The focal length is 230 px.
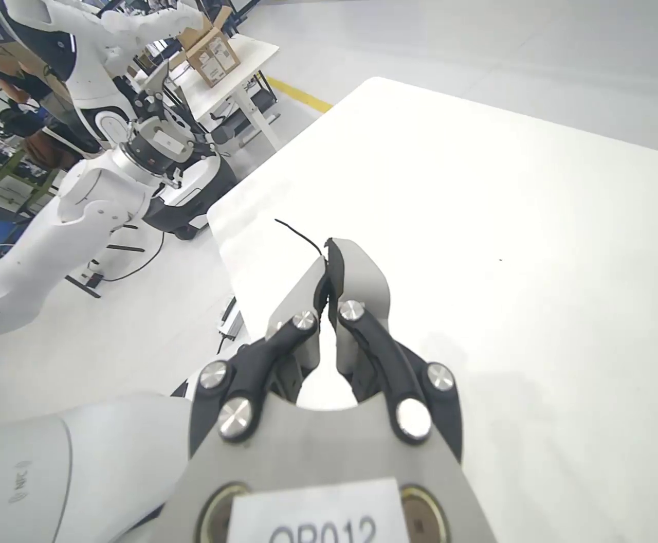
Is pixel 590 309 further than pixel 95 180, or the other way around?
pixel 95 180

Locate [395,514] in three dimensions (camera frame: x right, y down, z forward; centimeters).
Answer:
(1.1, 4.9, 4.3)

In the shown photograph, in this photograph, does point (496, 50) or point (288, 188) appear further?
point (496, 50)

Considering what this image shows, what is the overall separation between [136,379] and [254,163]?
1622mm

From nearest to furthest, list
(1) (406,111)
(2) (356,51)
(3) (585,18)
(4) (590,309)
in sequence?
(4) (590,309) → (1) (406,111) → (3) (585,18) → (2) (356,51)

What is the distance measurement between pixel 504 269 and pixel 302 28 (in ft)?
12.20

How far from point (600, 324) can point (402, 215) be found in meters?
0.26

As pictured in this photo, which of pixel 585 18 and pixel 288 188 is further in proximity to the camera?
pixel 585 18

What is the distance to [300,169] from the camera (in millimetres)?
538

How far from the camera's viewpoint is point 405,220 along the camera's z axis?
14.96 inches

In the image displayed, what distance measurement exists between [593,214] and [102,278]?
2.83 metres

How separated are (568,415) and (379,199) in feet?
1.16

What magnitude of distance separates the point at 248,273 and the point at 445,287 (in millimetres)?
361

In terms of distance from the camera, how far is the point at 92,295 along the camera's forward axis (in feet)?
5.86

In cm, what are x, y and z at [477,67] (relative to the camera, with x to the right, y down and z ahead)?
(82.7, -113.7, 138.1)

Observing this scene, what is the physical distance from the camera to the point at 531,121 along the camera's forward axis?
368 millimetres

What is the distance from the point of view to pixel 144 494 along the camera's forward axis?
32.3 cm

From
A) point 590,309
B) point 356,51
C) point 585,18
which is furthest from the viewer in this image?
point 356,51

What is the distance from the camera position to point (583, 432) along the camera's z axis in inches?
8.14

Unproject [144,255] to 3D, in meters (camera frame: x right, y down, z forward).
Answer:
(-1.557, -0.005, 1.827)

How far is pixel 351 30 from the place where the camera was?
7.266 ft

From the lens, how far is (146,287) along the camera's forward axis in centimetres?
164.5

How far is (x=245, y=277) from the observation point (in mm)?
459
